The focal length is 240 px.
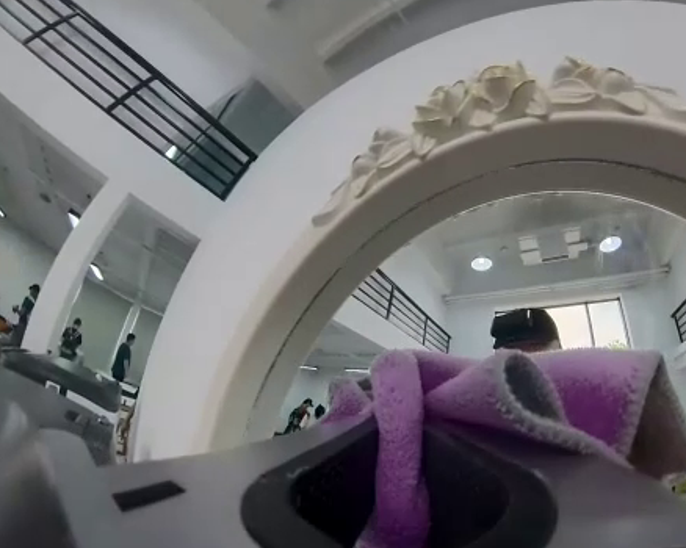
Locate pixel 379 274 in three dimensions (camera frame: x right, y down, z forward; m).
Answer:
(0.666, 0.009, 4.320)

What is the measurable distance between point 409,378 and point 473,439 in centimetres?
3.6

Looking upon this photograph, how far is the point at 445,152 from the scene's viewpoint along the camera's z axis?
0.156 meters

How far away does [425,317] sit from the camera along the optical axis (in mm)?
5047

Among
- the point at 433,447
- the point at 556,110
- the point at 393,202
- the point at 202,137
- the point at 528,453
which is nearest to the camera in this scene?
the point at 528,453

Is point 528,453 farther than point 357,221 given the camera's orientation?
No

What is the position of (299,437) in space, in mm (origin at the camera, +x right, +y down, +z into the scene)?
(-19, 60, 78)

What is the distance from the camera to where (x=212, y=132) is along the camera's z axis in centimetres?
255.0

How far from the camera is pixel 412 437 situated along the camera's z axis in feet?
0.271

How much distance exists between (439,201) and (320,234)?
0.104 meters

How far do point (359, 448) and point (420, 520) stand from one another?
5.2 cm

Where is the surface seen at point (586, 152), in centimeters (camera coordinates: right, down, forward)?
(15.0, -8.8, 9.7)

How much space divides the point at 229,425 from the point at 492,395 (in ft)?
0.727

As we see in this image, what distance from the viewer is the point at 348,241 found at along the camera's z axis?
0.680 ft

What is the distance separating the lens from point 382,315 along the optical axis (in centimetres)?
415.5

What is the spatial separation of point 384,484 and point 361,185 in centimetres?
20.2

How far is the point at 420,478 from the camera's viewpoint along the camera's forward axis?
0.079 meters

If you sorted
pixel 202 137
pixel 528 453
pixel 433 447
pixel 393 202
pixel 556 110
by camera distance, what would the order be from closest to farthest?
pixel 528 453 < pixel 433 447 < pixel 556 110 < pixel 393 202 < pixel 202 137

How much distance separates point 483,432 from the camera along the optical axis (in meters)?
0.067

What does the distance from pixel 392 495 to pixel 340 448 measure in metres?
0.044

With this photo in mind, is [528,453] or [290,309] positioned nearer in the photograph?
[528,453]

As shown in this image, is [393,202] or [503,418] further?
[393,202]

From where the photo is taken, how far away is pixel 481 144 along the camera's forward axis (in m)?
0.141
